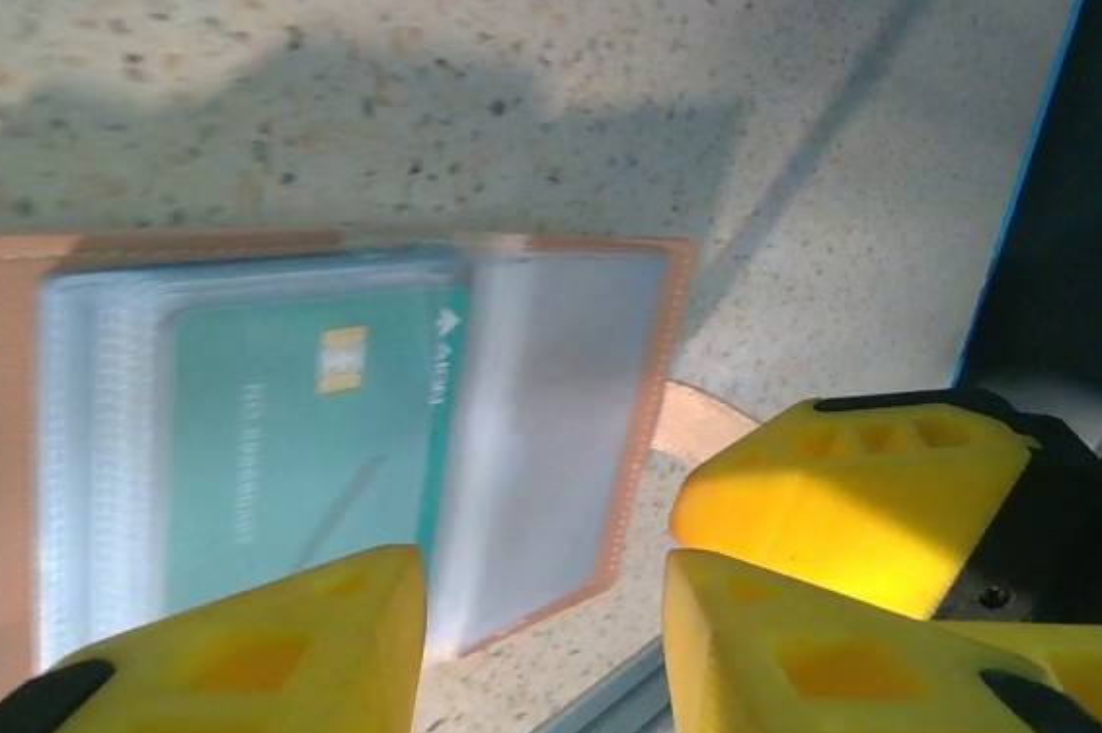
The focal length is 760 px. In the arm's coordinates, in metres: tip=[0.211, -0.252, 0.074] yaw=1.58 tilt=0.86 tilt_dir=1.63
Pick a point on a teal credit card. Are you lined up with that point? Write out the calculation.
Teal credit card: pixel (299, 427)
Going straight down, the gripper lands at: (316, 439)
Gap right in the image ≈ -0.002 m
Gap up in the image ≈ 0.003 m
Image right, in the arm's axes = (cos(yaw), sin(yaw)) = (cos(1.58), sin(1.58)) = (-0.009, 1.000)
Image up, in the arm's axes = (-sin(yaw), cos(yaw)) = (-1.000, -0.009)
Move = gap right × image right + gap up × image up = -0.002 × (-0.009, 1.000) + 0.003 × (-1.000, -0.009) = (-0.003, -0.002) m
New position = tip + move = (0.211, -0.252) + (-0.003, -0.002) = (0.208, -0.254) m
Distance to move = √((-0.003)² + (-0.002)²) = 0.004 m
Lined up (within 0.02 m)? 0.004 < 0.02, so yes
